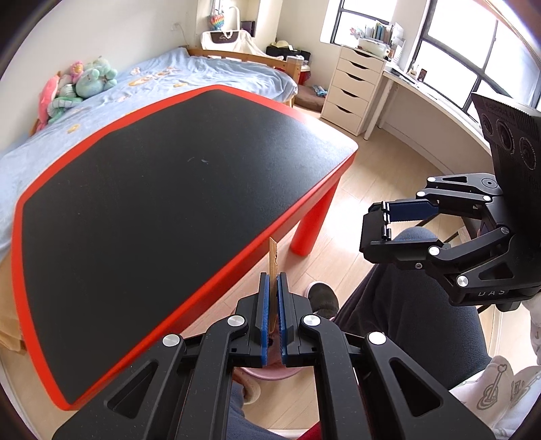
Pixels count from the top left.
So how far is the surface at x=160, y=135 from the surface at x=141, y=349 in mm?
373 mm
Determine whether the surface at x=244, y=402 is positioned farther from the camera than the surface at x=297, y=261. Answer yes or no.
no
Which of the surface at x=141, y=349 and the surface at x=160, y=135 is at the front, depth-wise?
the surface at x=141, y=349
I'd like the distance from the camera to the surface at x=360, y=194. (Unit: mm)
1029 mm
